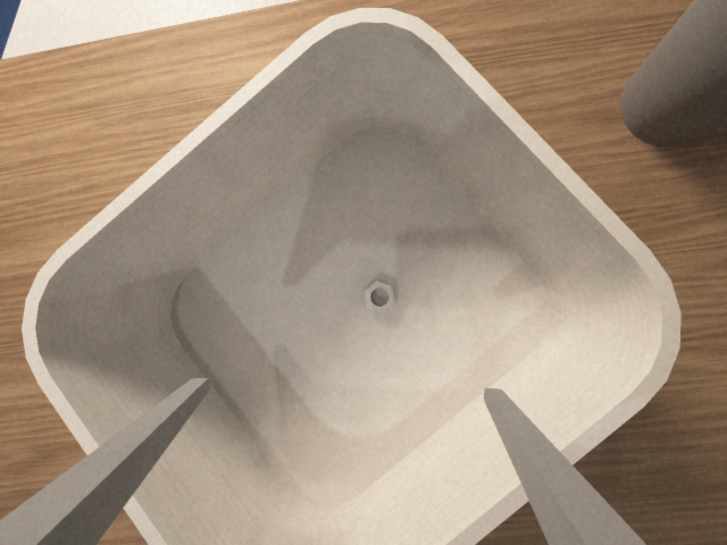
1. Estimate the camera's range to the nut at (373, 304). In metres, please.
0.192 metres
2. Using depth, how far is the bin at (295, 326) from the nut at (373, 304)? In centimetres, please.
4.9 centimetres
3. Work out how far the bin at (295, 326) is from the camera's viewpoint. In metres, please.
0.204 metres
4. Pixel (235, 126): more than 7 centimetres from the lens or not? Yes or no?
Yes
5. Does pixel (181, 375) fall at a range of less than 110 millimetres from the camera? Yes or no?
No
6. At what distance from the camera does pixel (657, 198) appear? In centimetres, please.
19.4 centimetres
